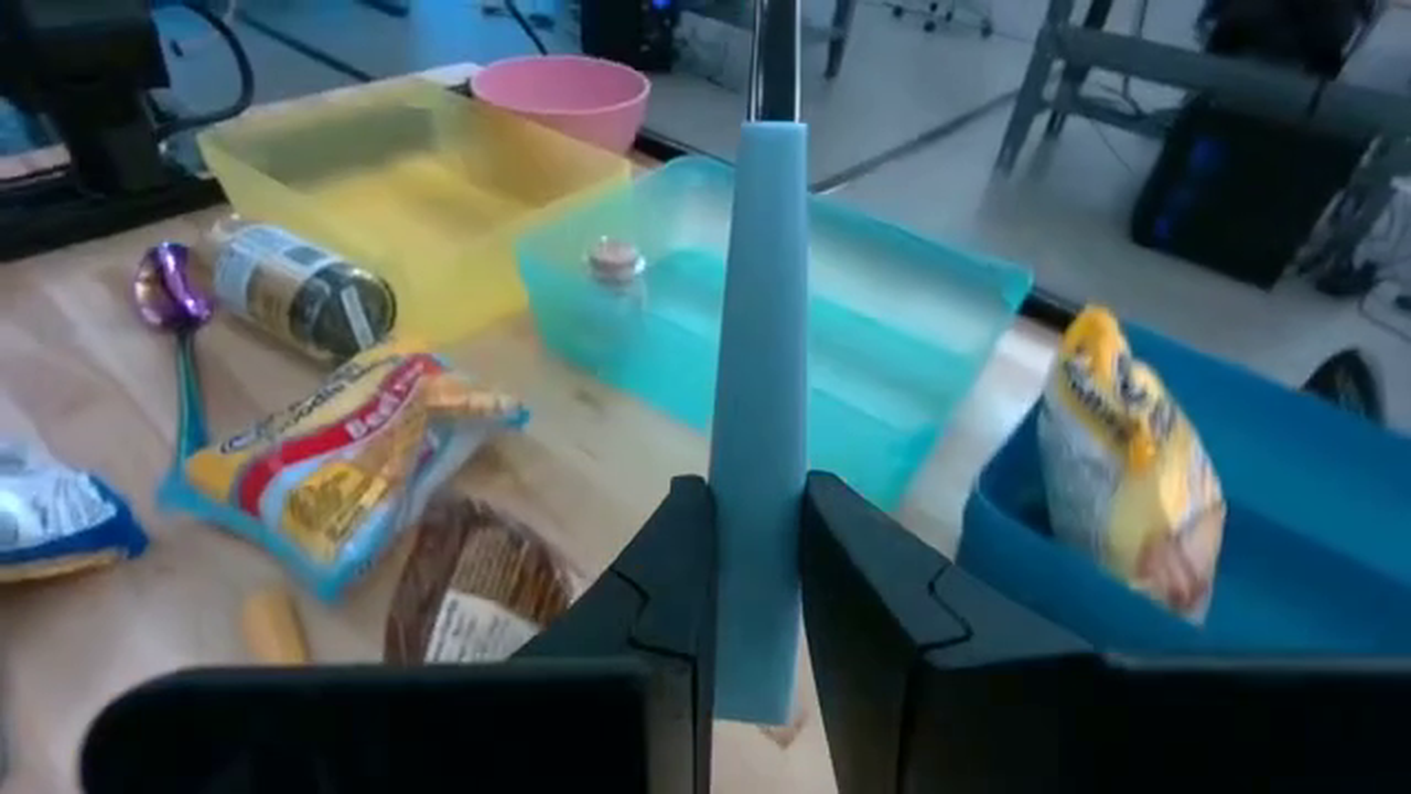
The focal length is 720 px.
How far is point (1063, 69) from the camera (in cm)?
292.7
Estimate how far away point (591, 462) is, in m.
0.37
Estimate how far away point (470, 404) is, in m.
0.32
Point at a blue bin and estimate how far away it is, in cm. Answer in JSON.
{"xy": [1310, 464], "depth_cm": 35.4}
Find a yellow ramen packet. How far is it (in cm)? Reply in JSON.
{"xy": [1129, 473], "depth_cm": 27.8}
